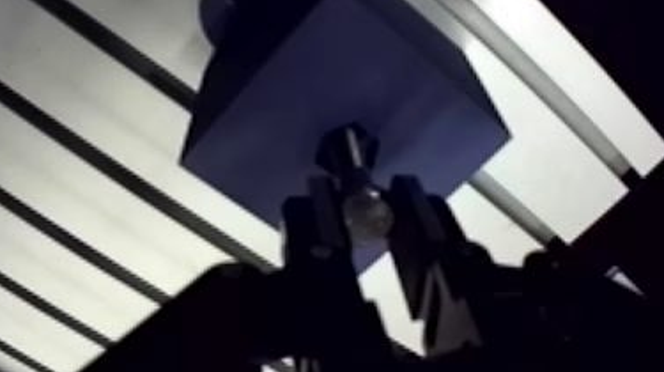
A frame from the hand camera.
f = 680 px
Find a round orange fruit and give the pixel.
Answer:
I can't find the round orange fruit in this picture.
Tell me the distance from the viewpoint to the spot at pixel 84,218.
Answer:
30 cm
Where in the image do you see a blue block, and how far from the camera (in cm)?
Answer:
346,62, 19 cm
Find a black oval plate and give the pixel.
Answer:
No black oval plate in view, so I can't say.
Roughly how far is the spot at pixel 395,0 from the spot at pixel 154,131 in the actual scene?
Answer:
12 cm
